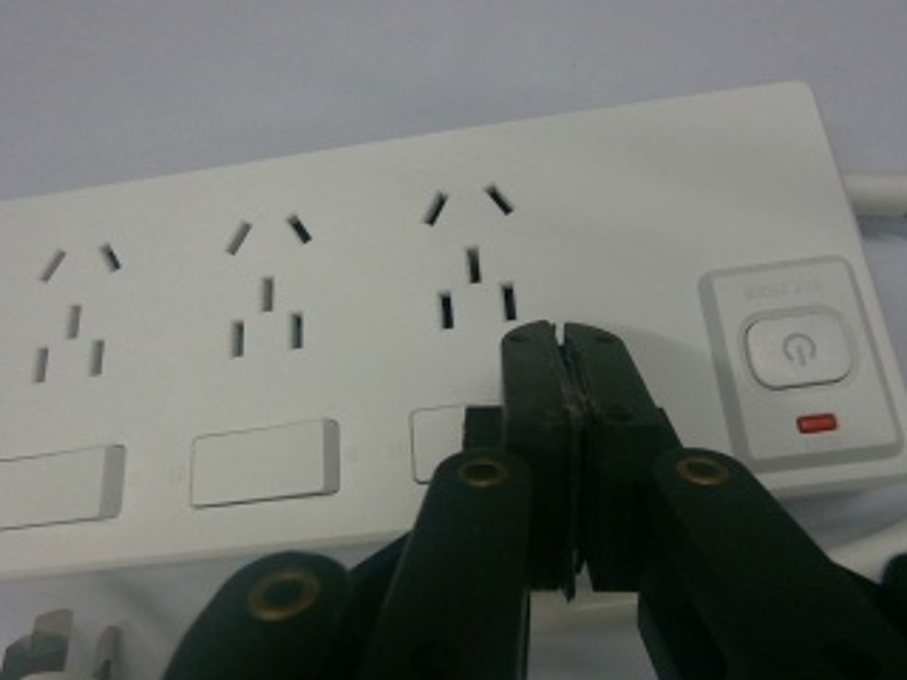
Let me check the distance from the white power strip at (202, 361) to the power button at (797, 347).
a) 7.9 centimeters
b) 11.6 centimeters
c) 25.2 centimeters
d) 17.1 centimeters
b)

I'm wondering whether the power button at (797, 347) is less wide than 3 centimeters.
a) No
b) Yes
b)

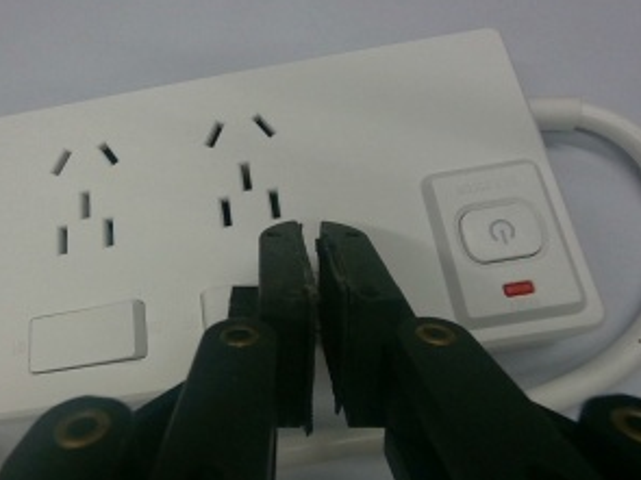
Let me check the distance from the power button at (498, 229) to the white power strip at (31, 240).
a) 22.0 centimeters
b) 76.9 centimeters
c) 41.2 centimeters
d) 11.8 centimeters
d)

